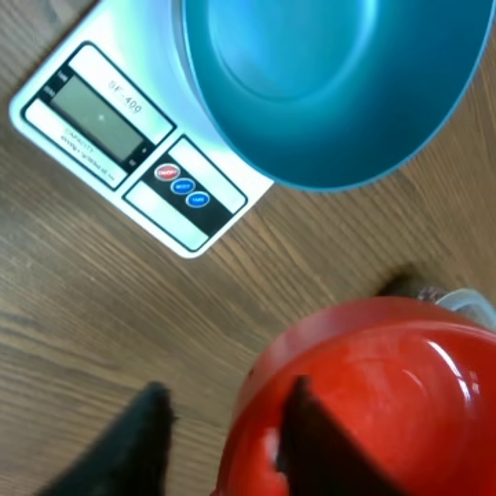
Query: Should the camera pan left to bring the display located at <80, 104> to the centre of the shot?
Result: Yes.
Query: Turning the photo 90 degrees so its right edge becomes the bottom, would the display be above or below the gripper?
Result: Above.
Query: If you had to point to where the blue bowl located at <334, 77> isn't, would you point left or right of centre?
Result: Left.
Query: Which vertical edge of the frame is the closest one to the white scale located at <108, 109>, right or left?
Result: Left.
